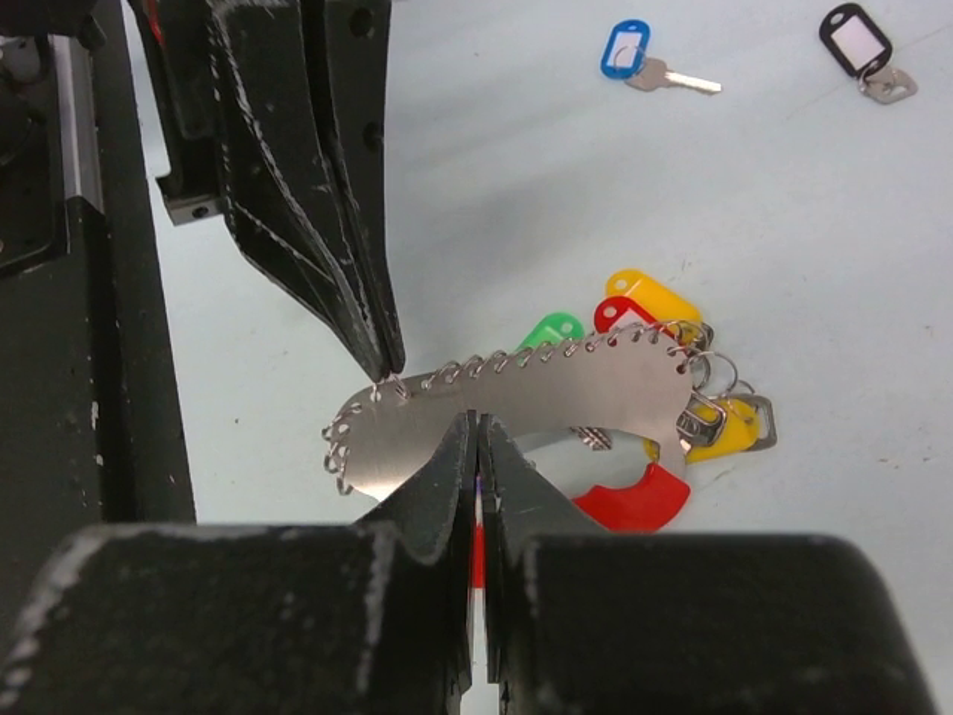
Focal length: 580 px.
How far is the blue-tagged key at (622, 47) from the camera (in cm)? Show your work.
True size ≈ 2.3 cm
Opposite edges: (608, 43), (645, 55)
Apparent size = sqrt((645 - 608)^2 + (55 - 43)^2) = 39 px
Distance from the camera = focal length * true size / apparent size = 580 * 2.3 / 39 = 34.2 cm
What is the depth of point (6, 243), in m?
0.334
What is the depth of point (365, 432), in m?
0.232
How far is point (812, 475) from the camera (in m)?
0.236
